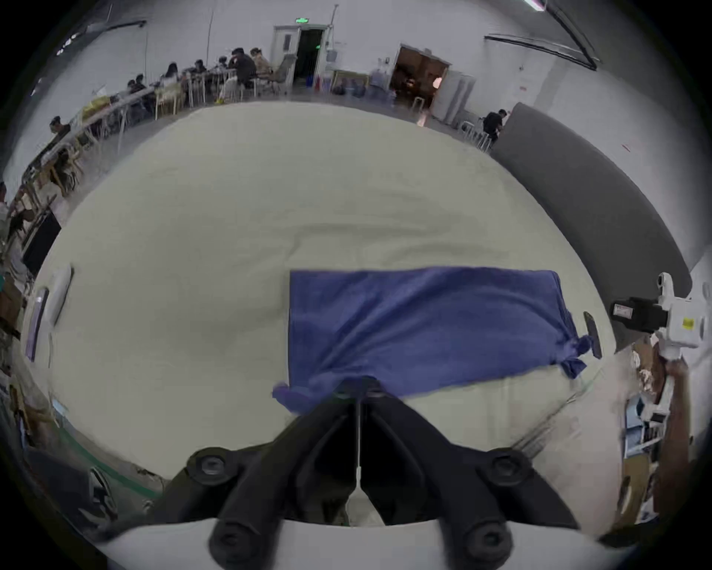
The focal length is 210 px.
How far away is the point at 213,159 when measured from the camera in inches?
14.68

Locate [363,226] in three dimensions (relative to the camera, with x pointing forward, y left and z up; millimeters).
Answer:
(328, -12, 94)

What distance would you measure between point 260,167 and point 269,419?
1.482 ft

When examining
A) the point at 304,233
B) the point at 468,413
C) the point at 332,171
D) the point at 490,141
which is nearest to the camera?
the point at 468,413

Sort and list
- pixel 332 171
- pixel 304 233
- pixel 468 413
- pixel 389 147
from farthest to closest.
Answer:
pixel 389 147 → pixel 332 171 → pixel 304 233 → pixel 468 413

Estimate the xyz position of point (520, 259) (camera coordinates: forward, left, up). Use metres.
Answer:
(0.408, -0.395, 0.064)

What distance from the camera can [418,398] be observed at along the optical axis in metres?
0.214

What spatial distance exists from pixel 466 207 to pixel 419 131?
2.436 ft

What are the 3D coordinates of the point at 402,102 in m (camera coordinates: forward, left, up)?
(5.287, -1.573, 6.185)

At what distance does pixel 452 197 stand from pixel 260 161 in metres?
0.474

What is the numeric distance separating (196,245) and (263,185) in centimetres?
17.1

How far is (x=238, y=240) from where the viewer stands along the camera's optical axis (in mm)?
260

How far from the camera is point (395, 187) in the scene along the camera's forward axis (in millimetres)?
428

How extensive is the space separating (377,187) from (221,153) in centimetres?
40.3

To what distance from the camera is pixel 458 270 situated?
30.8 centimetres

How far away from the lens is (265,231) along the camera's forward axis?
27.9cm

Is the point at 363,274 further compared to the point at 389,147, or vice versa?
the point at 389,147

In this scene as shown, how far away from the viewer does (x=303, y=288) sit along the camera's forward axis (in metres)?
0.245

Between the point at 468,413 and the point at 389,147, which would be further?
the point at 389,147

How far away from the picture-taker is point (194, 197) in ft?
0.952

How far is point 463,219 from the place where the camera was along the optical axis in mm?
425

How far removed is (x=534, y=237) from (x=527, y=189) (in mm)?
693

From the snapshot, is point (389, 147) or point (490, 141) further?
point (490, 141)
